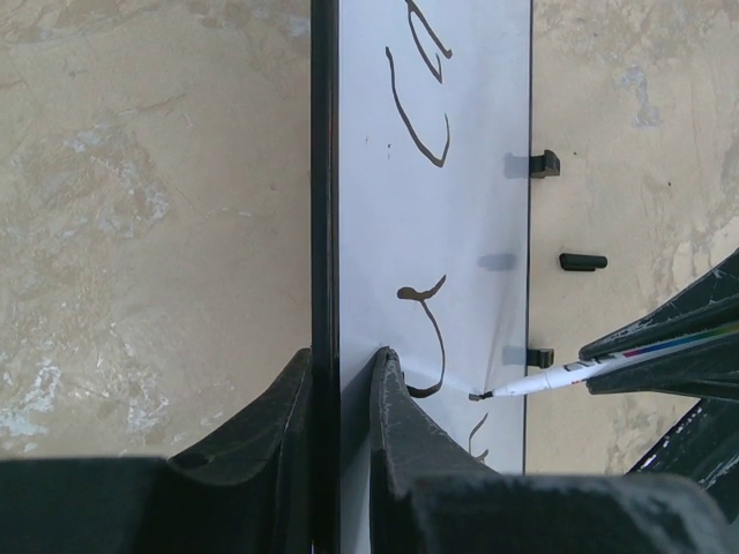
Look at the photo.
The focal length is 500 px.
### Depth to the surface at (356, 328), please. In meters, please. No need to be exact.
0.13 m.

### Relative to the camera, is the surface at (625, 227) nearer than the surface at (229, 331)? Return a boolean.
False

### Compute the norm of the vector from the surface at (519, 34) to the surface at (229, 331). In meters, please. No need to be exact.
0.28 m.

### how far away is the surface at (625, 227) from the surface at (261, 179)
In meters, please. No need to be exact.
0.31 m.

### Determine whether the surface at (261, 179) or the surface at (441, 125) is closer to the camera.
The surface at (441, 125).

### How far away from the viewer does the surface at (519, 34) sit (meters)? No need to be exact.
0.33 m.

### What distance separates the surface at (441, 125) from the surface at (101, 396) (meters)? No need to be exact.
0.28 m.

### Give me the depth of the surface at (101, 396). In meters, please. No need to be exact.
0.33 m.

